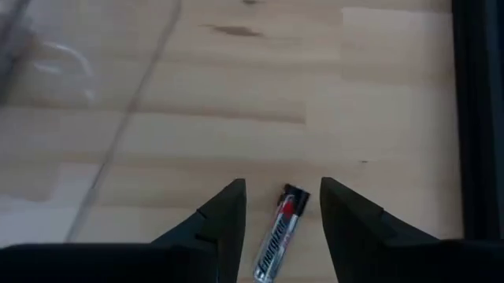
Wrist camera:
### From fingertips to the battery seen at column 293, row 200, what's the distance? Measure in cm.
2.9

